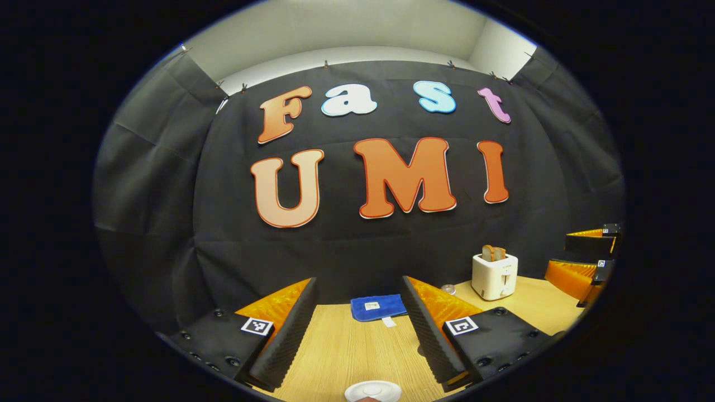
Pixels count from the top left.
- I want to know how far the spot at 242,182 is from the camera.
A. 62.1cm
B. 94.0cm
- A
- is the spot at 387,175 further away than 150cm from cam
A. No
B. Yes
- A
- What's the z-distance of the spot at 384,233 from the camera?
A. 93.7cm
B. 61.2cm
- B
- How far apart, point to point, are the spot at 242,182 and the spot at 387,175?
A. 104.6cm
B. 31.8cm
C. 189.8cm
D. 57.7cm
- D
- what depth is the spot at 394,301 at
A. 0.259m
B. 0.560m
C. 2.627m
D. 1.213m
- B
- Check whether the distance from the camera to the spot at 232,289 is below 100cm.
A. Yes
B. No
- A
